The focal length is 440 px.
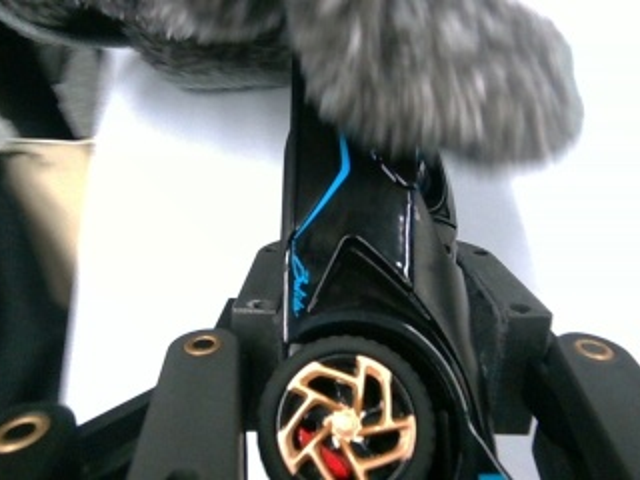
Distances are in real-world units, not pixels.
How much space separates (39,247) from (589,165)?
274 millimetres

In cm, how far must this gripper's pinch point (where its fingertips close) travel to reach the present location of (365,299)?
4.2

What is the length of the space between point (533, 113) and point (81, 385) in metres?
0.13

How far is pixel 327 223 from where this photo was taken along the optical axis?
0.250ft

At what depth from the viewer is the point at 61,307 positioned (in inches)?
8.91

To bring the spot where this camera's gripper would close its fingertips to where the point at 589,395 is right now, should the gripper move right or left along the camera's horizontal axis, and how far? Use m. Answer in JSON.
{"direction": "right", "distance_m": 0.024}

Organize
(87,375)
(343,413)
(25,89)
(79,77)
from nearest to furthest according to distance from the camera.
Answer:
(343,413)
(87,375)
(25,89)
(79,77)

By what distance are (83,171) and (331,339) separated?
0.822 feet

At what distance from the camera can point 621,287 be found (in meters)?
0.13

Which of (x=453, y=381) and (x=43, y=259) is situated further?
(x=43, y=259)

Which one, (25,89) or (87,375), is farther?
(25,89)

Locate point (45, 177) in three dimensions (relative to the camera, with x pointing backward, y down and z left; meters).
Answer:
(-0.264, -0.038, 0.166)

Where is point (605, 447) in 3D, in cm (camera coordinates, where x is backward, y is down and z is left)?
(-4.8, 2.3, -3.2)

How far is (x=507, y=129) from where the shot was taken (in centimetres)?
7.8

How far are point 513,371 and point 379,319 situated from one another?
0.081 ft

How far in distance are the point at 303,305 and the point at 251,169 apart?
9.1cm

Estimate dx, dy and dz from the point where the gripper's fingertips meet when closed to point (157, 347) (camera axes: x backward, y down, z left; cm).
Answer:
(-1.7, 2.5, 5.9)

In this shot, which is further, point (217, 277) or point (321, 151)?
point (217, 277)

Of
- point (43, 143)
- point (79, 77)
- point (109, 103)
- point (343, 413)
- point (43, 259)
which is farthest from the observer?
point (79, 77)

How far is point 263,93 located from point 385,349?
0.424 feet

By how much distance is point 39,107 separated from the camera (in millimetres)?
406

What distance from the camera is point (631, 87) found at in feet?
0.52

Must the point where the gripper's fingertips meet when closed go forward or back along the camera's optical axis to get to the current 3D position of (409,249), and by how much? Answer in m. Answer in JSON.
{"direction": "back", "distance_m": 0.038}

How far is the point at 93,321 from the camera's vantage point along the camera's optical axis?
0.13 meters

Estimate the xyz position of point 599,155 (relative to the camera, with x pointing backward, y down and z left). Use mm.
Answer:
(-147, -29, -96)

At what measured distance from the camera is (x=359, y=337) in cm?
6.8

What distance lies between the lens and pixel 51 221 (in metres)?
0.25
